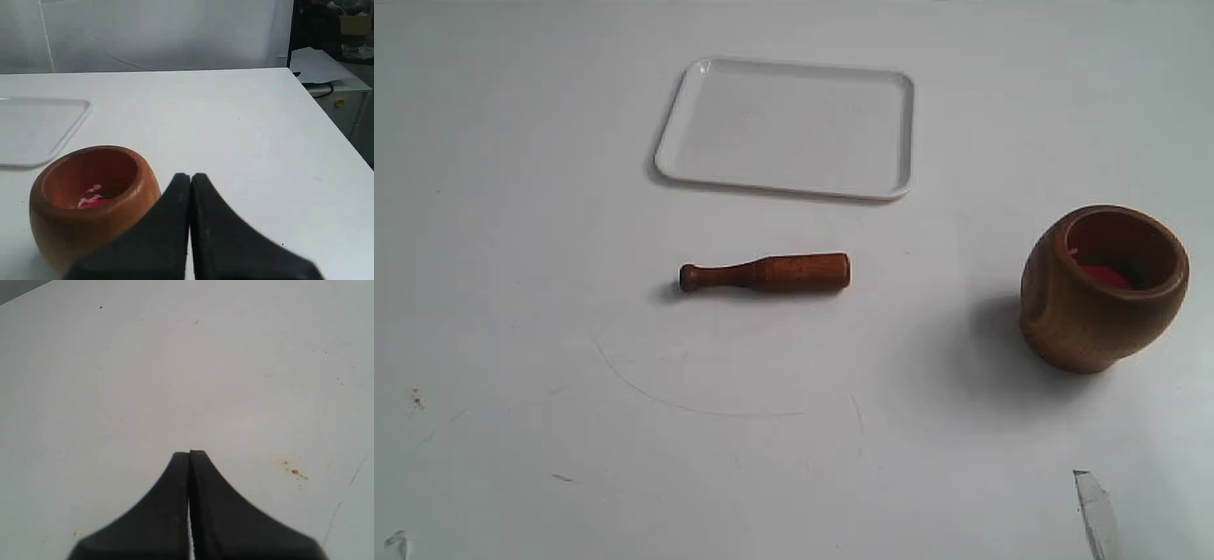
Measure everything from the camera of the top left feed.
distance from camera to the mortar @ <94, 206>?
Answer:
219 millimeters
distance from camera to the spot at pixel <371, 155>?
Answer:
1126 millimeters
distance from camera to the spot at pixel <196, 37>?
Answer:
736 millimeters
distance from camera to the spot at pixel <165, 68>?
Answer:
782 millimeters
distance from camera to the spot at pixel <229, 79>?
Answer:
665 millimeters
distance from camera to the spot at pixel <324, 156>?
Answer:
425 millimeters
